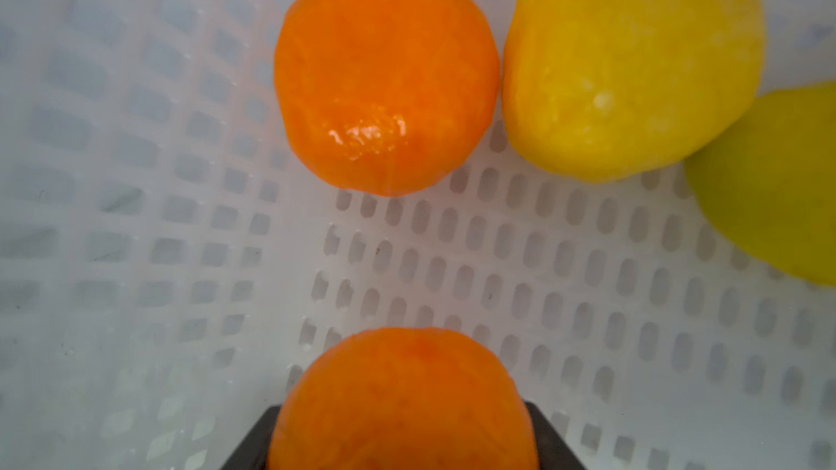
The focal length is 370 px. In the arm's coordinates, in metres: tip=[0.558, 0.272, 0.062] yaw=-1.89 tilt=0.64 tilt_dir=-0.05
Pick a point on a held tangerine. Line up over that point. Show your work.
Held tangerine: pixel (401, 452)
Going straight down, the gripper lands at: (393, 423)
Offset right in the picture: about 0.007 m
Offset up in the picture: about 0.007 m, ignoring height (the point only appears below the landing spot because of the viewpoint)
Picture right, in the arm's axes = (cos(yaw), sin(yaw)) = (cos(-1.89), sin(-1.89)) = (-0.314, -0.949)
Picture up, in the arm's axes = (-sin(yaw), cos(yaw)) = (0.949, -0.314)
Move = offset right * picture right + offset up * picture up = 0.007 * (-0.314, -0.949) + 0.007 * (0.949, -0.314) = (0.004, -0.009) m
New position = tip + move = (0.558, 0.272) + (0.004, -0.009) = (0.562, 0.263) m
Distance to move = sqrt(0.004^2 + (-0.009)^2) = 0.010 m
Lined up before moving (within 0.02 m)? 0.010 < 0.02, so yes
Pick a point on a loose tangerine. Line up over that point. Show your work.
Loose tangerine: pixel (385, 73)
Going straight down, the gripper lands at: (393, 423)
Offset right in the picture: about 0.003 m
Offset up in the picture: about 0.077 m
Picture right, in the arm's axes = (cos(yaw), sin(yaw)) = (cos(-1.89), sin(-1.89)) = (-0.314, -0.949)
Picture up, in the arm's axes = (-sin(yaw), cos(yaw)) = (0.949, -0.314)
Move = offset right * picture right + offset up * picture up = 0.003 * (-0.314, -0.949) + 0.077 * (0.949, -0.314) = (0.072, -0.027) m
New position = tip + move = (0.558, 0.272) + (0.072, -0.027) = (0.630, 0.245) m
Distance to move = sqrt(0.072^2 + (-0.027)^2) = 0.077 m
Lined up before moving (within 0.02 m)? 0.077 >= 0.02, so no
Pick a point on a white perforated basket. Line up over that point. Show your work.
White perforated basket: pixel (44, 177)
Going straight down, the gripper lands at: (393, 423)
Offset right in the picture: about -0.058 m
Offset up in the picture: about 0.052 m
Picture right, in the arm's axes = (cos(yaw), sin(yaw)) = (cos(-1.89), sin(-1.89)) = (-0.314, -0.949)
Picture up, in the arm's axes = (-sin(yaw), cos(yaw)) = (0.949, -0.314)
Move = offset right * picture right + offset up * picture up = -0.058 * (-0.314, -0.949) + 0.052 * (0.949, -0.314) = (0.068, 0.039) m
New position = tip + move = (0.558, 0.272) + (0.068, 0.039) = (0.626, 0.311) m
Distance to move = sqrt(0.068^2 + 0.039^2) = 0.078 m
Lined up before moving (within 0.02 m)? 0.078 >= 0.02, so no
